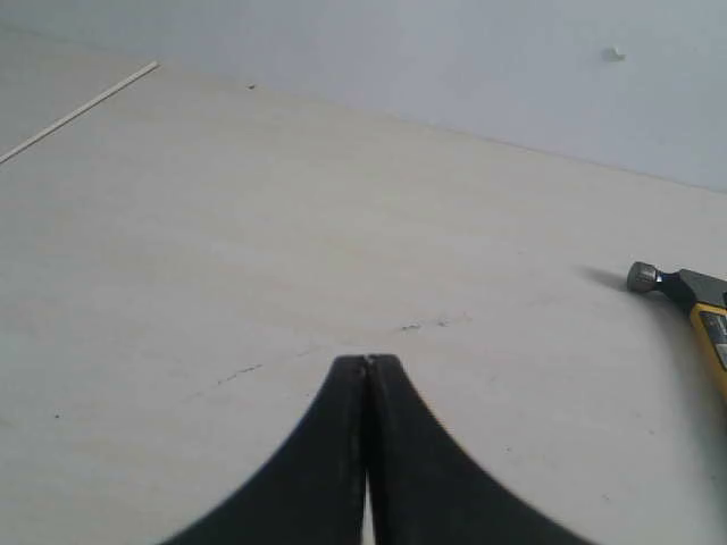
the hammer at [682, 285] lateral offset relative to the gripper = right by 24.8cm
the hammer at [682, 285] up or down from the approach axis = down
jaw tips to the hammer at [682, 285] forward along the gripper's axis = 30.1cm
